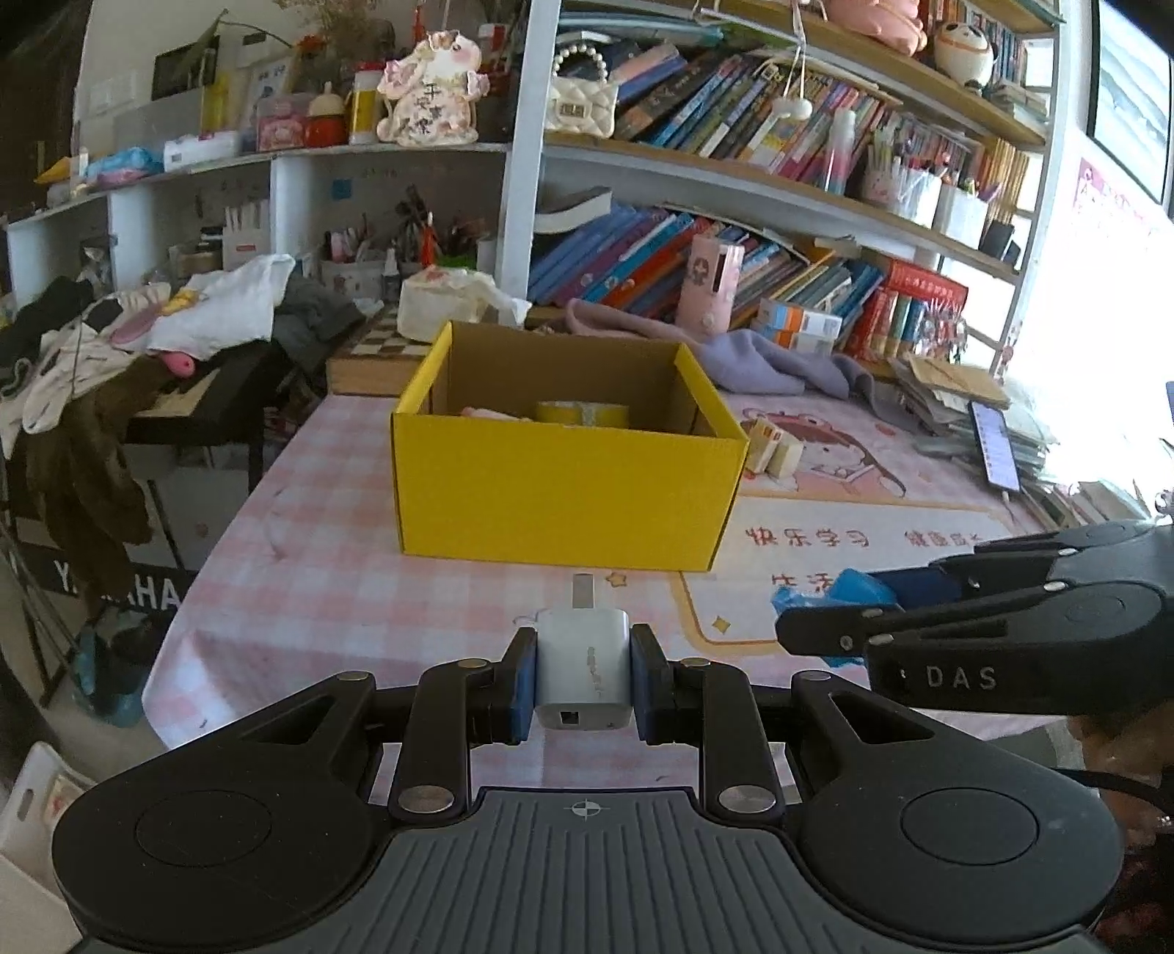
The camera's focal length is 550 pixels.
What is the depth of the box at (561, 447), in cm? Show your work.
Physical span ≈ 23.6 cm
Opposite edges: (392, 435), (743, 461)
Apparent span = √((743 - 392)² + (461 - 435)²) = 352 px
Depth = focal length · physical span / apparent span = 550 · 23.6 / 352 = 36.9 cm
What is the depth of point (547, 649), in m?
0.12
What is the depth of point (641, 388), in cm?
54.9
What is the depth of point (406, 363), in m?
0.59
